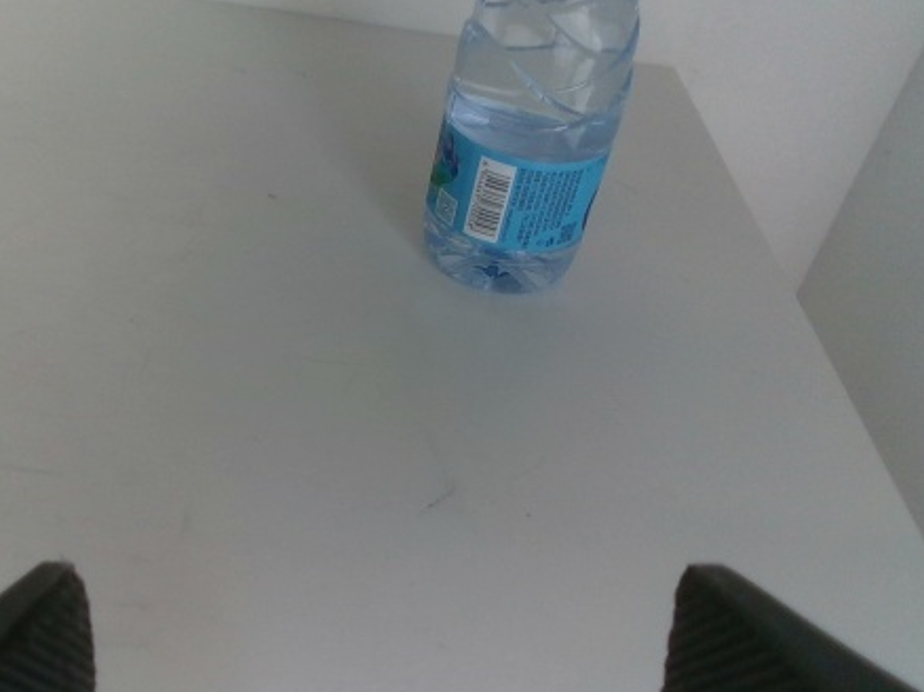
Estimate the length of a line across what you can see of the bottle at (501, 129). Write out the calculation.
Real span ≈ 6.1 cm
Endpoints: (444, 118), (607, 151)
Span in pixels = sqrt((607 - 444)^2 + (151 - 118)^2) = 166 px
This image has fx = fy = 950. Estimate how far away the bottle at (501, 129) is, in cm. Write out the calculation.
Depth = focal length * real span / span in pixels = 950 * 6.1 / 166 = 34.9 cm
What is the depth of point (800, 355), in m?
0.387
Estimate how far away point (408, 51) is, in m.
0.564
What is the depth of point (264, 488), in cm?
29.8
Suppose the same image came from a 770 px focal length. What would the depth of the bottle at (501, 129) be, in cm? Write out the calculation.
Depth = focal length * real span / span in pixels = 770 * 6.1 / 166 = 28.3 cm
